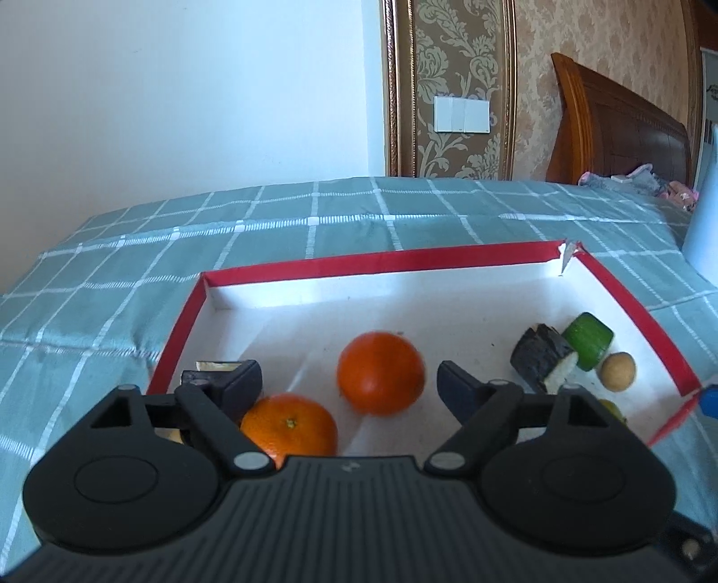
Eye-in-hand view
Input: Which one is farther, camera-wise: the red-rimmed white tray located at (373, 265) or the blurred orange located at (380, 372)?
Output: the red-rimmed white tray
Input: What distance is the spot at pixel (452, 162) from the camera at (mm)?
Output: 771 mm
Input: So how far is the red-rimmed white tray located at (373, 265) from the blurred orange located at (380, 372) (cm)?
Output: 11.6 cm
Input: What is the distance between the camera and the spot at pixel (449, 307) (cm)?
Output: 23.6 cm
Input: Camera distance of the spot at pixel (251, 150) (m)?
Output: 0.690 m
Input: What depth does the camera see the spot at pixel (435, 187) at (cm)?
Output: 48.8 cm
